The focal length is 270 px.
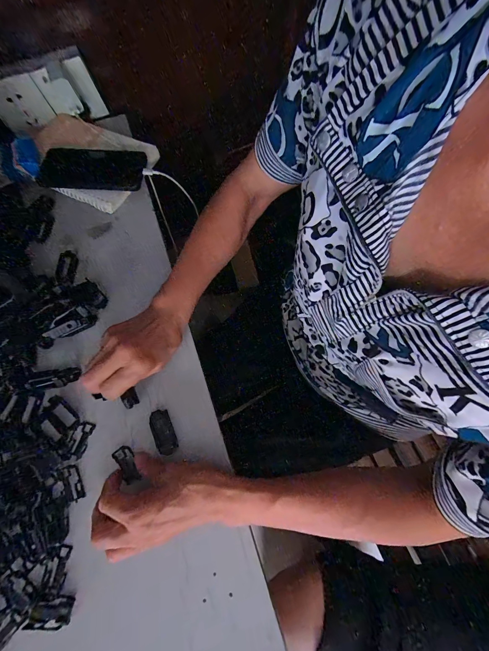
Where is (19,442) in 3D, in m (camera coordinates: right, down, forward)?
(-0.267, 0.140, 0.325)

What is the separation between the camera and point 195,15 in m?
0.27

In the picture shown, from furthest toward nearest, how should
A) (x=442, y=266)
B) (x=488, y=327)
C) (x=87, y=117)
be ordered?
(x=87, y=117) > (x=442, y=266) > (x=488, y=327)

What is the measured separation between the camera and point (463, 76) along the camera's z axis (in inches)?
5.17

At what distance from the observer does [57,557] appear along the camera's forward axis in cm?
29.0

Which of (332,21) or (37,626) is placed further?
(37,626)

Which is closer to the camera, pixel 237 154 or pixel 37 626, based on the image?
pixel 37 626

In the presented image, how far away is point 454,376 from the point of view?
0.18 meters

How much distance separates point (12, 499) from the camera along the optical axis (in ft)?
0.99

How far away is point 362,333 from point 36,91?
62.6cm

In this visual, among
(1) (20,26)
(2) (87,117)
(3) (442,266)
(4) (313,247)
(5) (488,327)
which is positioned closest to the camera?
(5) (488,327)

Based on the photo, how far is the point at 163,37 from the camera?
0.889 ft

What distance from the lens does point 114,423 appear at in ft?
1.09

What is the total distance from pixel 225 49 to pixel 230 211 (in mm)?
190

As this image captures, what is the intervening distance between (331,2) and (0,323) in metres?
0.47

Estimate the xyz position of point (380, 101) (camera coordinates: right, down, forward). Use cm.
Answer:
(8.1, -13.3, 16.2)

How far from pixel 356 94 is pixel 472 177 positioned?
9.0 centimetres

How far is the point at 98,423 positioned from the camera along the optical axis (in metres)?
0.33

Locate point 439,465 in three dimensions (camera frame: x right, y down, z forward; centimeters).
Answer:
(17.5, 12.6, 24.5)

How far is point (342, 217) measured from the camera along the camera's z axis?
23.0 cm

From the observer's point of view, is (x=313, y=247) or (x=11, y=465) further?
(x=11, y=465)

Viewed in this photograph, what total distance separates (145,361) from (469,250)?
28.3 cm

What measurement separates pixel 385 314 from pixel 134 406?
29.6 centimetres
